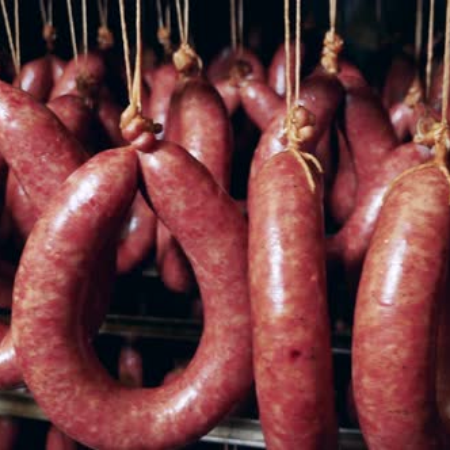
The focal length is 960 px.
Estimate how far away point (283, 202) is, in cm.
45.1
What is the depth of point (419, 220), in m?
0.435
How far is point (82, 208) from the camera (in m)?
0.454
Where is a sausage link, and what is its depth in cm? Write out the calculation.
Pixel: (202, 144)
Edges: (175, 290), (205, 82)
Apparent size = sqrt((205 - 175)^2 + (290 - 82)^2) = 210 px
Real size ≈ 12.8 cm
Distance = focal length * real size / apparent size = 960 * 12.8 / 210 = 58.5 cm
